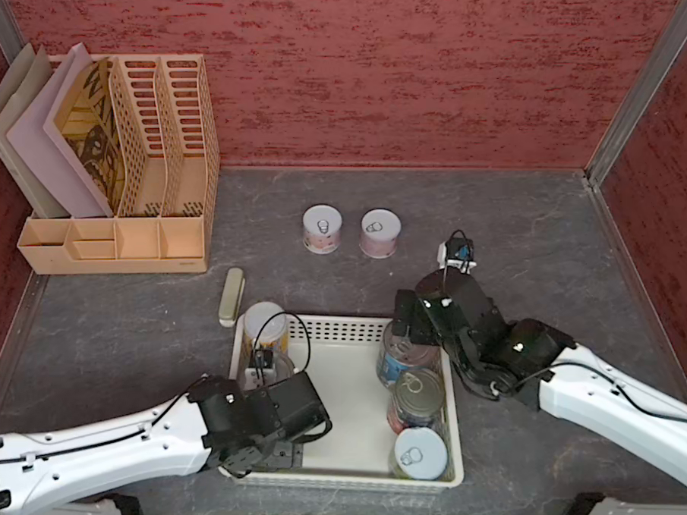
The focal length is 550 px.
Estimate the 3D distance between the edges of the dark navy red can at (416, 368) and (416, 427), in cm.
8.3
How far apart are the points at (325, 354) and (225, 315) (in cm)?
18.7
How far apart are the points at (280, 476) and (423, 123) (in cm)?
75.3
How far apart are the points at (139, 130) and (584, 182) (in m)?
0.996
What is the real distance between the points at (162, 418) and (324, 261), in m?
0.604
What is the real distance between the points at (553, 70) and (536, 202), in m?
0.278
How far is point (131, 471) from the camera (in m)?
0.487
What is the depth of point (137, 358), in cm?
95.0
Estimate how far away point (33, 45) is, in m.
1.020
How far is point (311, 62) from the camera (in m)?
1.055
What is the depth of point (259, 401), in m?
0.613
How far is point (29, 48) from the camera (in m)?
1.016
